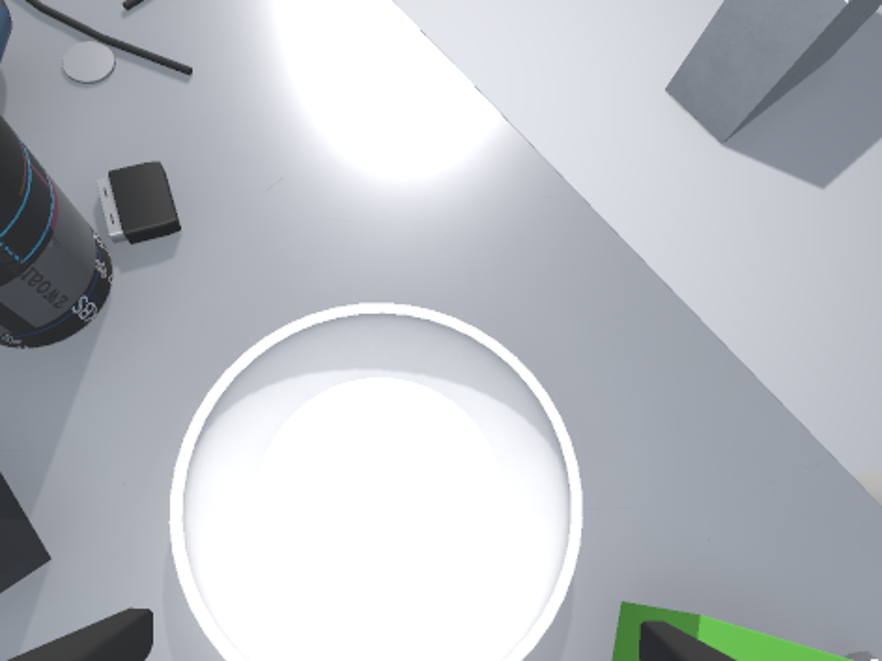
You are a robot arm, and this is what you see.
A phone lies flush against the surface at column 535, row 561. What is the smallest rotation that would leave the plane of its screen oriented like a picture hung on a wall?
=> 62 deg
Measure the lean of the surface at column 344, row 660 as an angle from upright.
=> 67 deg
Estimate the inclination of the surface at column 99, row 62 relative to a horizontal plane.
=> 1 deg
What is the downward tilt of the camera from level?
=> 68 deg
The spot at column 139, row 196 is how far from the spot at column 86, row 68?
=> 88 millimeters
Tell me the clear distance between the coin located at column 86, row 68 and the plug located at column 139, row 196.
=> 60 millimeters
